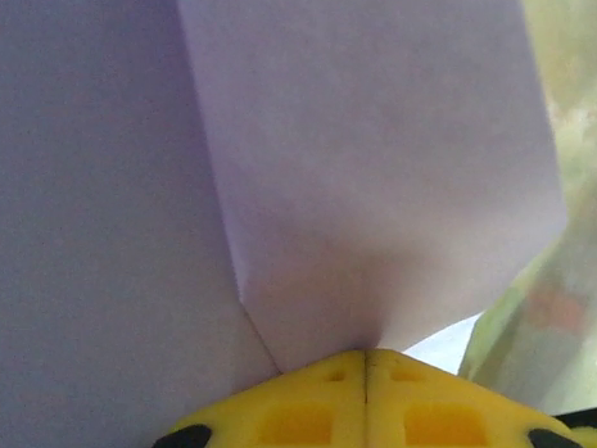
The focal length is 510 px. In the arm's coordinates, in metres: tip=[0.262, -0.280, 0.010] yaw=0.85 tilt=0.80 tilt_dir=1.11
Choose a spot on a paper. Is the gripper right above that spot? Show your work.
Paper: at (376, 125)
Going straight down, the gripper lands at: (366, 343)
Offset right in the picture ≈ 0.000 m
Offset up in the picture ≈ 0.043 m
Picture right, in the arm's axes = (cos(yaw), sin(yaw)) = (cos(0.85), sin(0.85)) = (0.660, 0.751)
Picture up, in the arm's axes = (-sin(yaw), cos(yaw)) = (-0.751, 0.660)
Move = offset right · picture right + offset up · picture up = 0.000 · (0.660, 0.751) + 0.043 · (-0.751, 0.660) = (-0.032, 0.028) m
Goal = tip + move = (0.262, -0.280) + (-0.032, 0.028) = (0.230, -0.252) m
Distance to move = √((-0.032)² + 0.028²) = 0.043 m
Lined up (within 0.02 m)? 0.043 ≥ 0.02, so no
